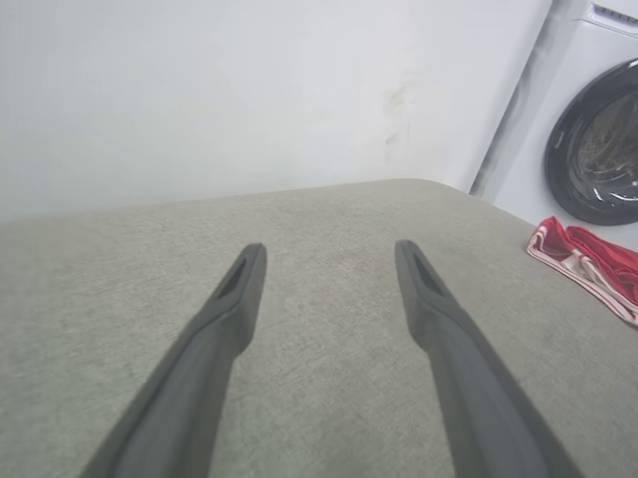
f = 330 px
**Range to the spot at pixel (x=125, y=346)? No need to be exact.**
7 inches.

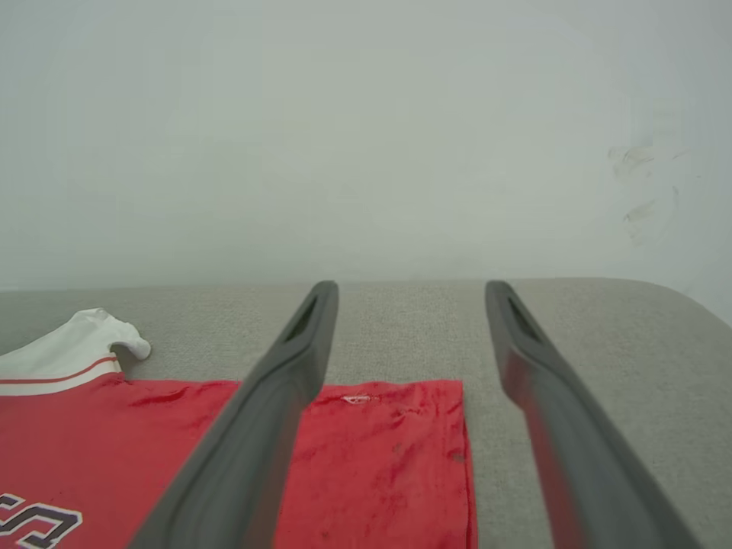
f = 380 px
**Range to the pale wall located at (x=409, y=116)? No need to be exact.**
21 inches.

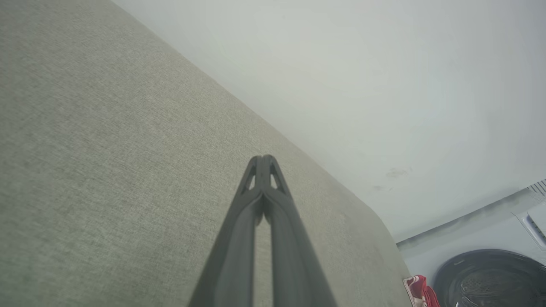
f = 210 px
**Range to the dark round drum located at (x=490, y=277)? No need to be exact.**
35 inches.

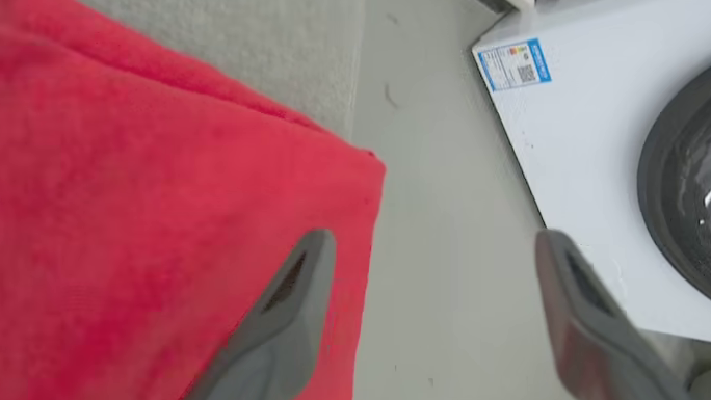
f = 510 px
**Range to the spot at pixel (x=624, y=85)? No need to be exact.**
25 inches.

